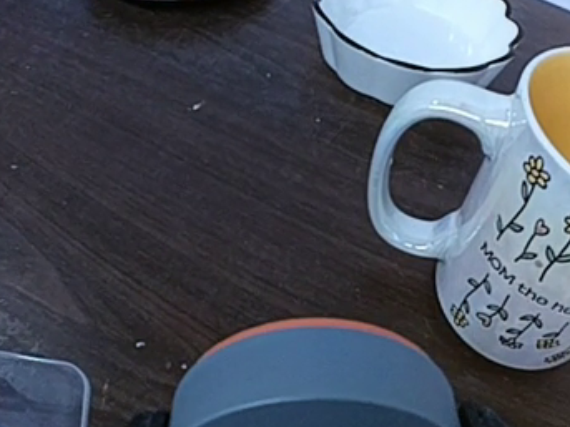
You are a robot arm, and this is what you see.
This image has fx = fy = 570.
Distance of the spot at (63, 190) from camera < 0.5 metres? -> yep
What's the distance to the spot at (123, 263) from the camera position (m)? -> 0.262 metres
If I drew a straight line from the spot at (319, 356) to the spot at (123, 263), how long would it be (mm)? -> 199 millimetres
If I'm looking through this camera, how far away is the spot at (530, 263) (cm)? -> 18.4 centimetres
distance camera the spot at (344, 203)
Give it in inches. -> 11.5 inches
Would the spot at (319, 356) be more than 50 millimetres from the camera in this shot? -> yep
